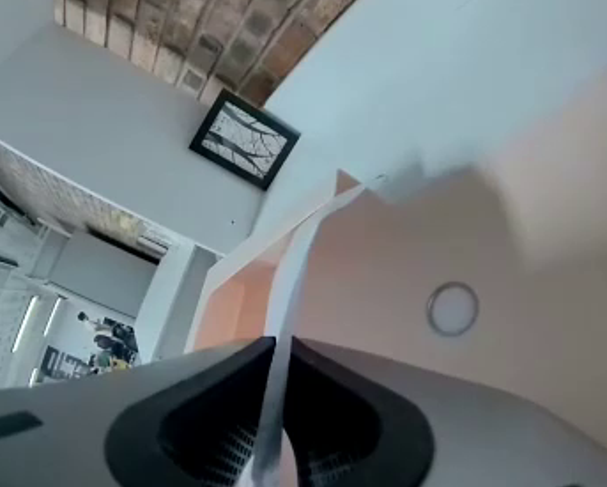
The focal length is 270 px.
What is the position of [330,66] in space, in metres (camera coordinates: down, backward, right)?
(-0.236, -0.312, 0.040)

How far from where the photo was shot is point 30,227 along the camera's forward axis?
2.38m

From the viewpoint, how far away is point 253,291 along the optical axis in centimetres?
28.5

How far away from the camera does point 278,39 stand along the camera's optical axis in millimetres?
354

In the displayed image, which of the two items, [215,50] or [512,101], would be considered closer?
[512,101]

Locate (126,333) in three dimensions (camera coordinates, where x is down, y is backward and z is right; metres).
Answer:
(1.549, -3.771, -2.844)

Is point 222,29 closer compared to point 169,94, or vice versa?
point 222,29

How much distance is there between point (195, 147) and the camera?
391 millimetres

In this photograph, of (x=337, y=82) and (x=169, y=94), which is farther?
(x=169, y=94)

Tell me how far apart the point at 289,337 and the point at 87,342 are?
5.22 meters

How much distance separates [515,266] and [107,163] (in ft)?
1.47

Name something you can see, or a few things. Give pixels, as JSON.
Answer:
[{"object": "paper", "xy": [291, 278]}]

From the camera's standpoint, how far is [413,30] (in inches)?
9.45

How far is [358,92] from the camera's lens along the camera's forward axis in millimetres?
325

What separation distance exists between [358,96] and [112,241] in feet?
7.97

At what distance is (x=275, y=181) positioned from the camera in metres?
0.45

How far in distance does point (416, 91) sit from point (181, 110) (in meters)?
0.37

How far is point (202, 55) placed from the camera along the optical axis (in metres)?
0.40
